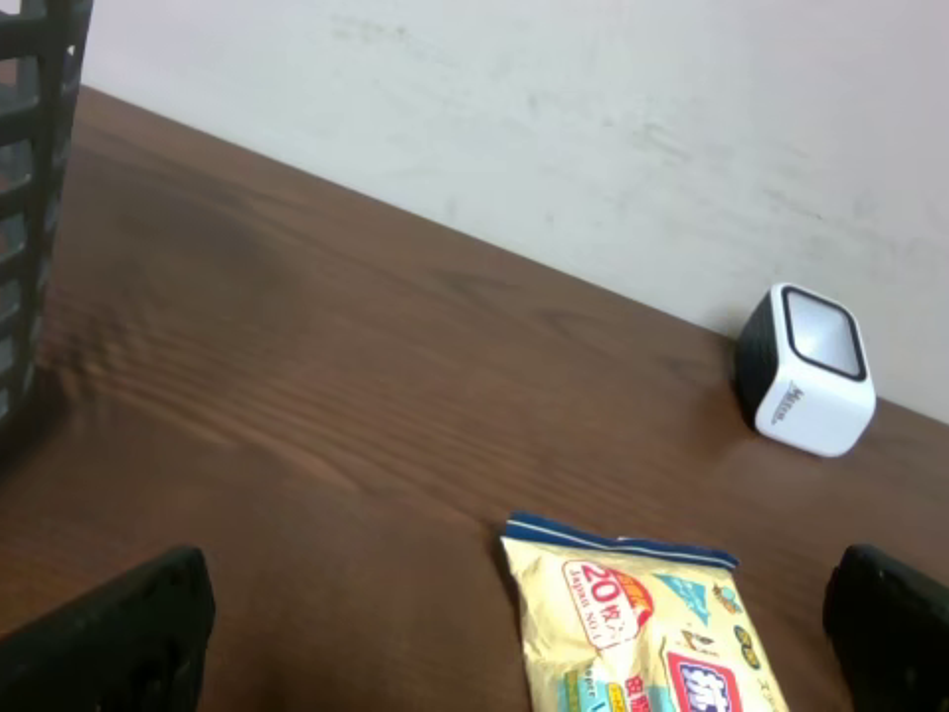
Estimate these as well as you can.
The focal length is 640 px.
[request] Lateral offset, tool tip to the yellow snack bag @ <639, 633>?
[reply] Just about 2.1 in right.
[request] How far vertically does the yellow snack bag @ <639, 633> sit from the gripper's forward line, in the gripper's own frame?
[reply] Target offset 5.6 in down.
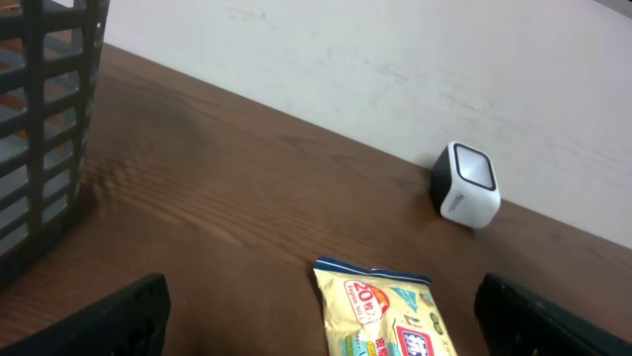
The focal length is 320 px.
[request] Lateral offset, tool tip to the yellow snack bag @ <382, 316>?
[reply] Just about 2.1 in right.
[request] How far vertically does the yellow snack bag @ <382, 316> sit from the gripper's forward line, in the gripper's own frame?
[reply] Target offset 5.6 in down.
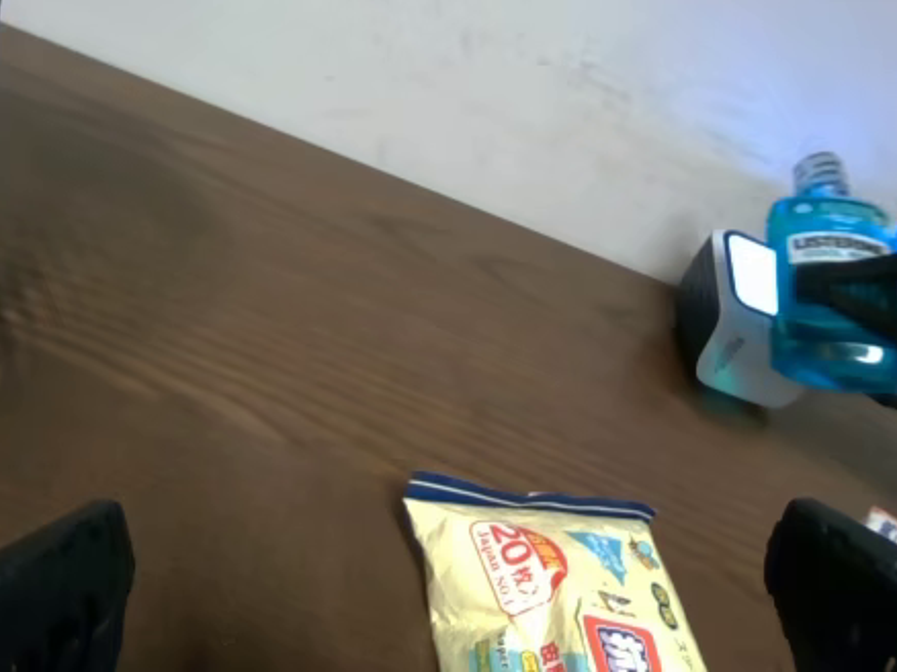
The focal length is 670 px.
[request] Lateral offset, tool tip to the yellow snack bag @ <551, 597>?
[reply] Just about 1.7 in right.
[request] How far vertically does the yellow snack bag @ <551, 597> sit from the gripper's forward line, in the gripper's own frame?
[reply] Target offset 5.5 in down.
